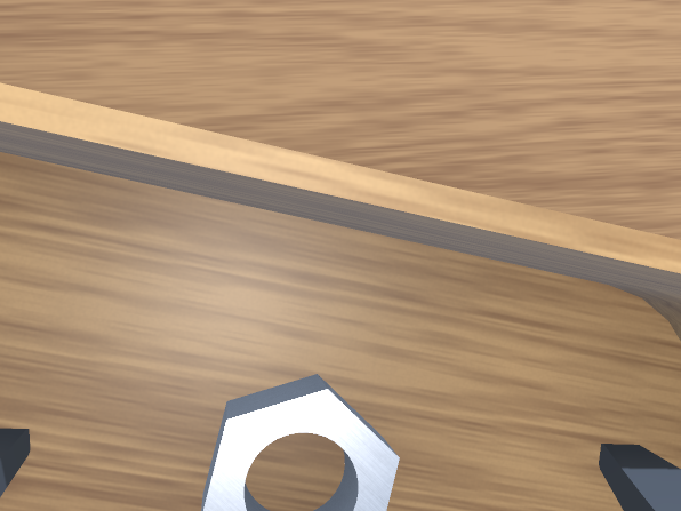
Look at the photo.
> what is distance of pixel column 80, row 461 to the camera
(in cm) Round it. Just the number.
19
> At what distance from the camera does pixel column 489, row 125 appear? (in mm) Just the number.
201
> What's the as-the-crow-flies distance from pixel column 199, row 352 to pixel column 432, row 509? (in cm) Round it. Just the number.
7
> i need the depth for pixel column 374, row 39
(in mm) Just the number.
197
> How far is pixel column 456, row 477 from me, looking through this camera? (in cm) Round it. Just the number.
20
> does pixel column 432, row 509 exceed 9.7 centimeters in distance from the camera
yes
